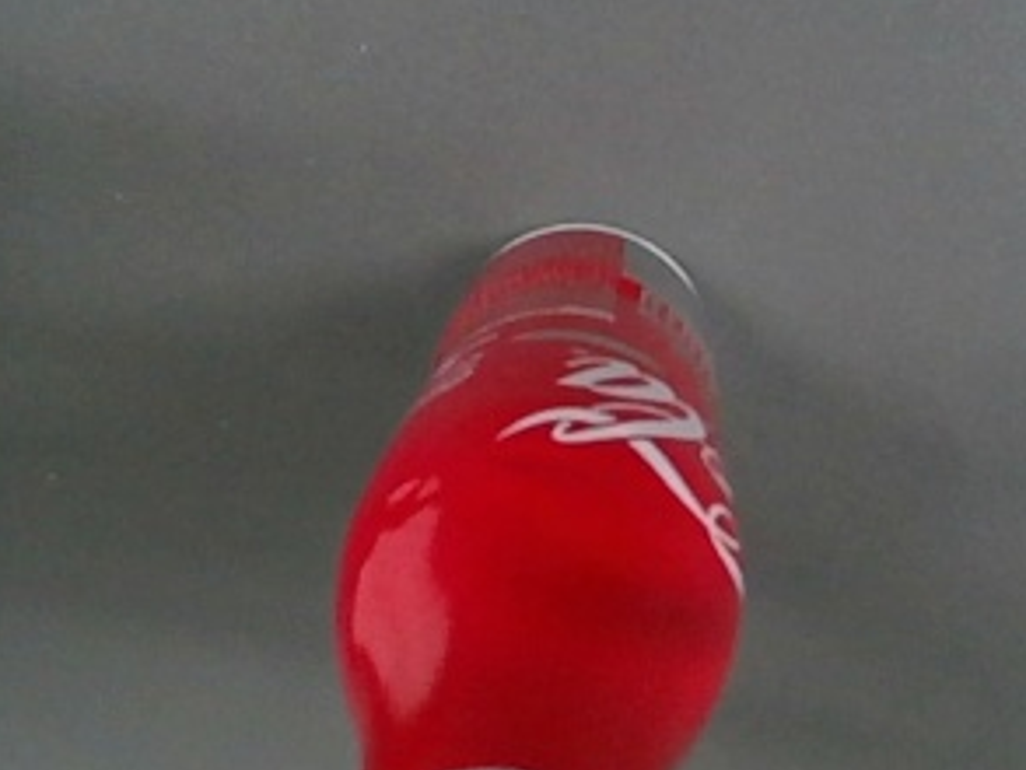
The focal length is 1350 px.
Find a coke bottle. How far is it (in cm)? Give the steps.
Position in the image: (541, 561)
Edges: (347, 690), (695, 732)
Span in pixels = sqrt((695 - 347)^2 + (732 - 690)^2) = 351 px
True span: about 3.7 cm
Distance from the camera = focal length * true span / span in pixels = 1350 * 3.7 / 351 = 14.2 cm
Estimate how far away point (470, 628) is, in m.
0.140
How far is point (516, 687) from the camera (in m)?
0.132
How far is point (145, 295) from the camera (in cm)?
27.7
